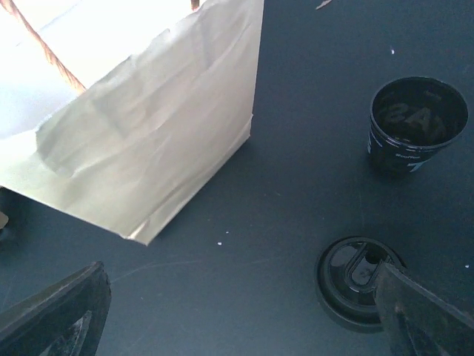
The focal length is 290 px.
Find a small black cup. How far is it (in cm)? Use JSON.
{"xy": [418, 122], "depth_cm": 34.2}
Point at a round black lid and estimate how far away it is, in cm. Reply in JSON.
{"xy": [355, 280], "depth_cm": 27.0}
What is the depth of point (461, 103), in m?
0.280
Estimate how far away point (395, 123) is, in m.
0.358
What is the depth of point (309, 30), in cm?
49.5
